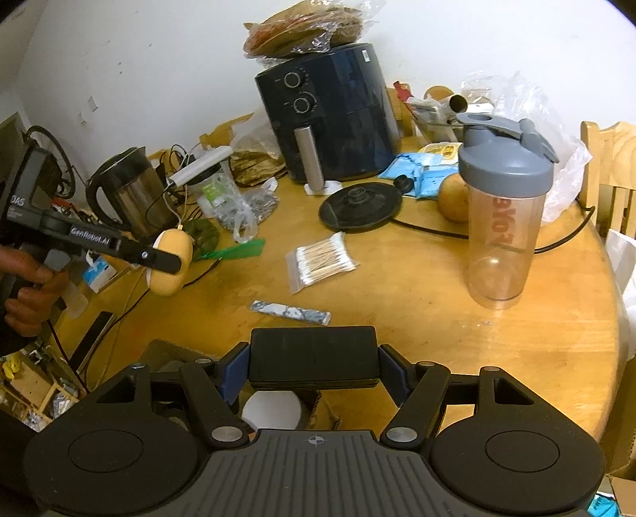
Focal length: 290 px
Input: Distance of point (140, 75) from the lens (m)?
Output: I'd estimate 0.94m.
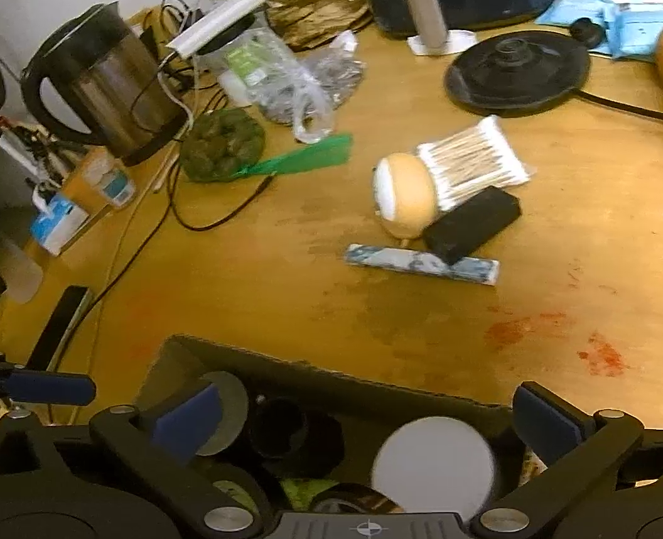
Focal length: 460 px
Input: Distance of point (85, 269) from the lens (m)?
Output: I'd estimate 0.60m.
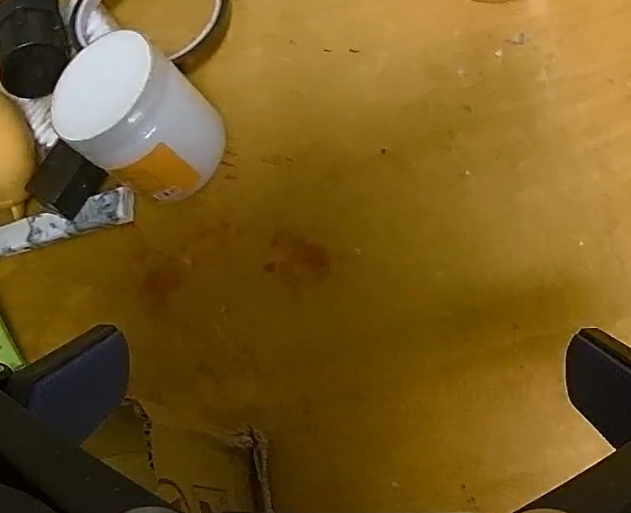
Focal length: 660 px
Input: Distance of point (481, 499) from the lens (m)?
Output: I'd estimate 0.20m.
